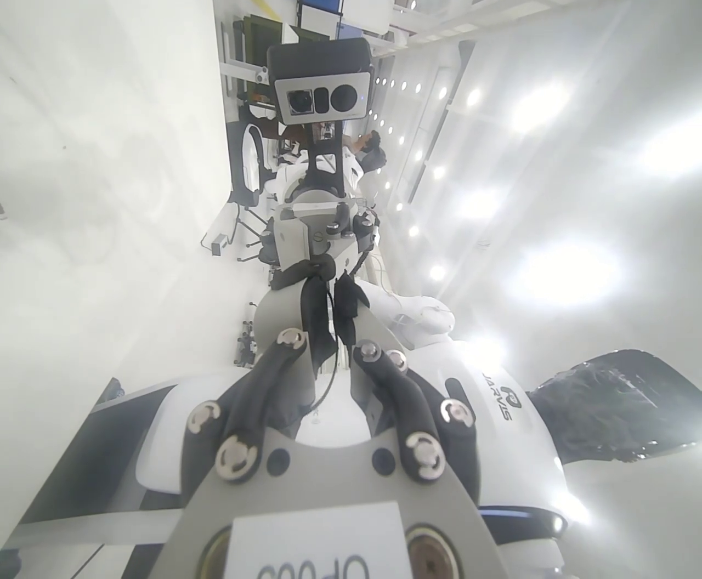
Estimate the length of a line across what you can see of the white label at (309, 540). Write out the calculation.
True size: about 3.2 cm
Opposite edges: (230, 540), (405, 540)
Size in the image = 405 - 230 = 175 px
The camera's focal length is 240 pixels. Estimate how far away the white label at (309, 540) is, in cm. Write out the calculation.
Depth = focal length * true size / size in the image = 240 * 3.2 / 175 = 4.4 cm
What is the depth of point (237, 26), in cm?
211.4
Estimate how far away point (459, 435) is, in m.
0.067
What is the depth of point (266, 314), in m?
0.118
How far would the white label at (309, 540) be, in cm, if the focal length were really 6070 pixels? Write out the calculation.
Depth = focal length * true size / size in the image = 6070 * 3.2 / 175 = 111.0 cm
